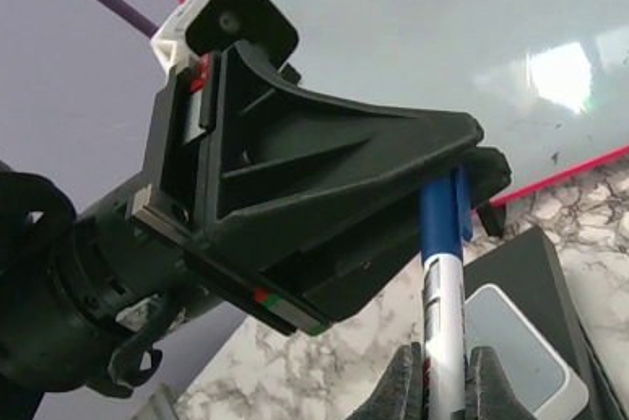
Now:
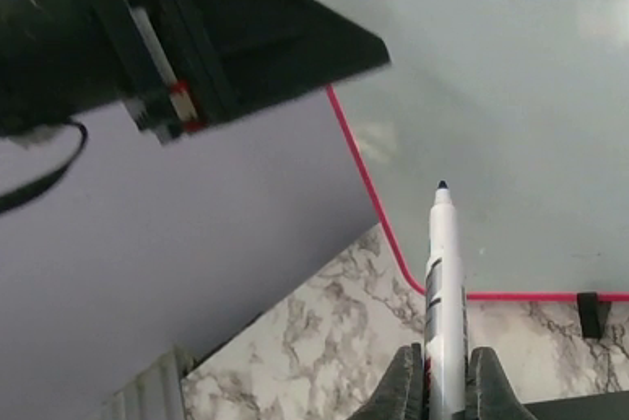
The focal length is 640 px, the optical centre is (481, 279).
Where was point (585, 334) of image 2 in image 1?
[489, 233]
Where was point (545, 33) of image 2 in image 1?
[392, 4]
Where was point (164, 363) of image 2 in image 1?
[156, 403]
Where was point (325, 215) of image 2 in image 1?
hidden
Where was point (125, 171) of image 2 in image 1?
hidden
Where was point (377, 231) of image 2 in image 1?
hidden
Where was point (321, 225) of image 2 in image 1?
hidden
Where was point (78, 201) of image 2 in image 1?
hidden
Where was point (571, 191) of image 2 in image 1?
hidden
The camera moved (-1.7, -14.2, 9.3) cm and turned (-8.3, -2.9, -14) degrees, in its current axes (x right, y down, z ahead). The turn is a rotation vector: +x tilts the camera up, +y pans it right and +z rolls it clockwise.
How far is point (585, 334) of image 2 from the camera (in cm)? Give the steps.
In image 1: (489, 233)
Lens distortion: small
Without the rotation = (489, 233) rotated by (8.3, 2.9, 14) degrees = (544, 146)
Parallax in y = 146 - 334 = -188 px
Pixels from centre = 146 - 279 = -133 px
Depth = (focal length * move down - pixels from centre * move ahead) / parallax = (640 * (-14.2) - (-133) * 9.3) / (-188) = (-9088 - (-1236.9)) / (-188) = -7851.1 / (-188) = 41.8 cm
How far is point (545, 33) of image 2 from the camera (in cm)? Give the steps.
In image 1: (392, 4)
Lens distortion: small
Without the rotation = (392, 4) rotated by (8.3, 2.9, 14) degrees = (505, -123)
Parallax in y = -123 - 33 = -156 px
Pixels from centre = -123 - 279 = -402 px
Depth = (focal length * move down - pixels from centre * move ahead) / parallax = (640 * (-14.2) - (-402) * 9.3) / (-156) = (-9088 - (-3738.6)) / (-156) = -5349.4 / (-156) = 34.3 cm
